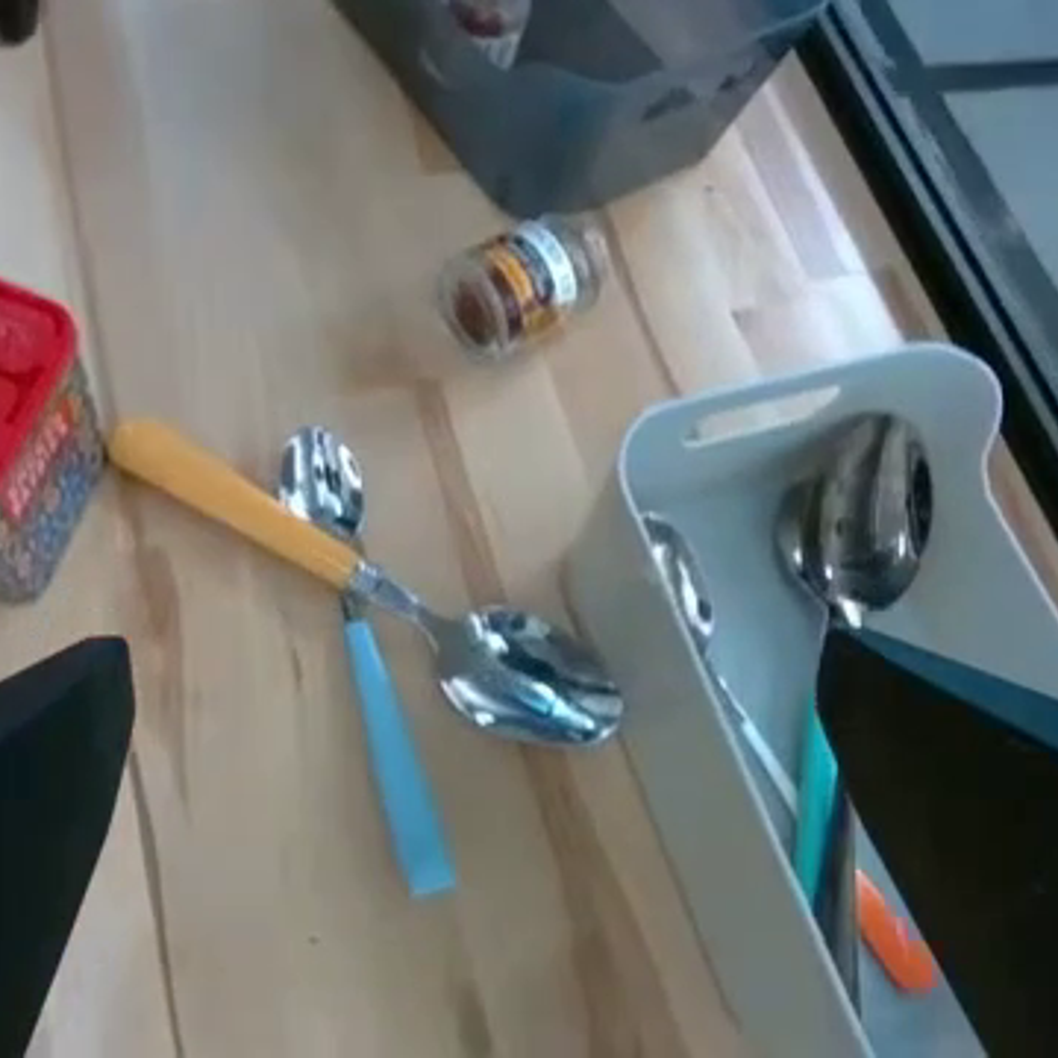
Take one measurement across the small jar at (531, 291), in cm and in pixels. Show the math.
True size ≈ 3.8 cm
Opposite edges: (504, 236), (551, 331)
Apparent size = √((551 - 504)² + (331 - 236)²) = 106 px
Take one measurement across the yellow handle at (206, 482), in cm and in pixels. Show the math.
True size ≈ 9.3 cm
Opposite edges: (113, 430), (354, 564)
Apparent size = √((354 - 113)² + (564 - 430)²) = 276 px
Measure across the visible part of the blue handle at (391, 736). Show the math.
True size ≈ 8.7 cm
Opposite edges: (361, 619), (432, 892)
Apparent size = √((432 - 361)² + (892 - 619)²) = 282 px
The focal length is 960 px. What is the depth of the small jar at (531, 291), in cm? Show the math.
Distance = focal length · true size / apparent size = 960 · 3.8 / 106 = 34.4 cm
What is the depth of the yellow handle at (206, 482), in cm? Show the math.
Distance = focal length · true size / apparent size = 960 · 9.3 / 276 = 32.3 cm
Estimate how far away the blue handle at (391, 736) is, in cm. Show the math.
Distance = focal length · true size / apparent size = 960 · 8.7 / 282 = 29.6 cm
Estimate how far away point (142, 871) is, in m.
0.280
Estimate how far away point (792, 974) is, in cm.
24.2
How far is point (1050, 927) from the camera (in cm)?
7.5
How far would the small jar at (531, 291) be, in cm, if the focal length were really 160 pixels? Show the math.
Distance = focal length · true size / apparent size = 160 · 3.8 / 106 = 5.7 cm
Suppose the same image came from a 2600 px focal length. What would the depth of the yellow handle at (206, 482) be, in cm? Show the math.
Distance = focal length · true size / apparent size = 2600 · 9.3 / 276 = 87.6 cm
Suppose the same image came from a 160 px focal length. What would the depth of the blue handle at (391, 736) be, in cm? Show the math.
Distance = focal length · true size / apparent size = 160 · 8.7 / 282 = 4.9 cm
